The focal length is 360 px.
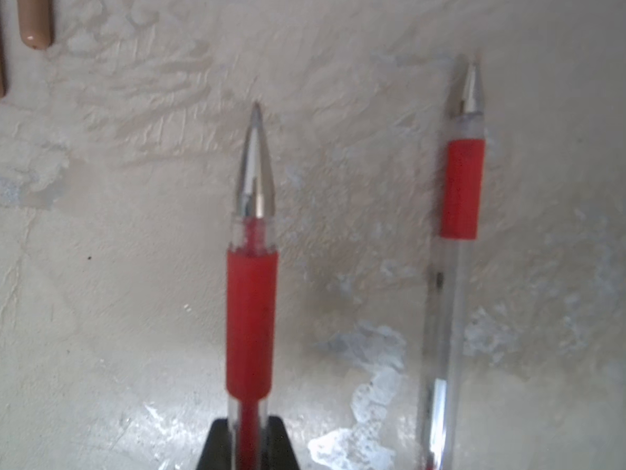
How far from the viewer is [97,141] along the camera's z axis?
5.10 inches

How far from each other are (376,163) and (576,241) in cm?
6.7

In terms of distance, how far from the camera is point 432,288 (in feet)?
0.44

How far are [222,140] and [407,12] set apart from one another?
0.07 metres

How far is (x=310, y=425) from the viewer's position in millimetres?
136

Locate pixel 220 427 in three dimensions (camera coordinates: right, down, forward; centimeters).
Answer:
(-2.3, 4.4, 8.4)

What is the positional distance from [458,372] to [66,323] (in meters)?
0.15

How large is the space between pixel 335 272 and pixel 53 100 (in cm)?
12.9

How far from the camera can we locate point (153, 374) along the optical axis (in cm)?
13.5

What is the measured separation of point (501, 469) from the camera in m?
0.14

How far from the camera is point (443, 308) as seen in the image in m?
0.13

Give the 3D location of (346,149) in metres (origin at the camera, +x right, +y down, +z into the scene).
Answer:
(0.011, -0.028, 0.131)

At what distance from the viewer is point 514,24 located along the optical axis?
0.13 metres

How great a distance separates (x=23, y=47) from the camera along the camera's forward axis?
127mm
